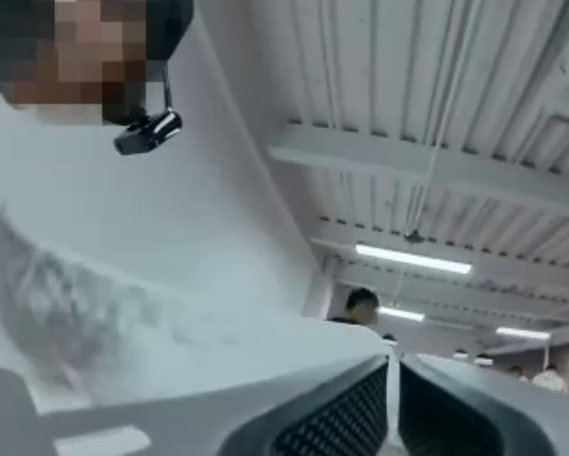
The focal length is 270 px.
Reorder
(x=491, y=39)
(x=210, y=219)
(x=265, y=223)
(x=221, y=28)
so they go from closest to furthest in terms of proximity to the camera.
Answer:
(x=491, y=39)
(x=221, y=28)
(x=210, y=219)
(x=265, y=223)

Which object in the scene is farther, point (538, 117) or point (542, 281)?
point (542, 281)

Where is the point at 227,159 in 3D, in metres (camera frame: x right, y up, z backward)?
(-0.450, 0.513, -2.185)

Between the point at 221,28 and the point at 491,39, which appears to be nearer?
the point at 491,39

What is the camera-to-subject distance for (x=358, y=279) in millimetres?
4319

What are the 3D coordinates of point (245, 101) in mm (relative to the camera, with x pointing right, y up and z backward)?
(-318, 897, -1977)

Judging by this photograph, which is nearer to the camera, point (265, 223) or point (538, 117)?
point (538, 117)

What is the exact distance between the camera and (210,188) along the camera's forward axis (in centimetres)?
209.6

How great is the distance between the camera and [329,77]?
184.0 cm

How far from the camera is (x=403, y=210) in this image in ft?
9.532

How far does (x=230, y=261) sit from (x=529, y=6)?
108.76 inches

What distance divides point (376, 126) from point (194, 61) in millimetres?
1371

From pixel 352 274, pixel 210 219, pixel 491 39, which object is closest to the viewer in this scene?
pixel 491 39

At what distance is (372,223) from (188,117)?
2522 millimetres

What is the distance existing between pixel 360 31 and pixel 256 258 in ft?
7.241

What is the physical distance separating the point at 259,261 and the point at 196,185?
1.245m

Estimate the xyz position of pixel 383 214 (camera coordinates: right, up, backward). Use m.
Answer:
(1.161, 0.165, -3.143)

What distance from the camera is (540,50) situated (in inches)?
35.47

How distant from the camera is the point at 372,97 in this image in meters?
1.814

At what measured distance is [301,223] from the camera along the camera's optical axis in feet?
11.454

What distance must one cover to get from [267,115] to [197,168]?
74.5 centimetres

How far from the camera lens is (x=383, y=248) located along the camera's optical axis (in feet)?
8.564

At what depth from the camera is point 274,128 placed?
2.408 meters
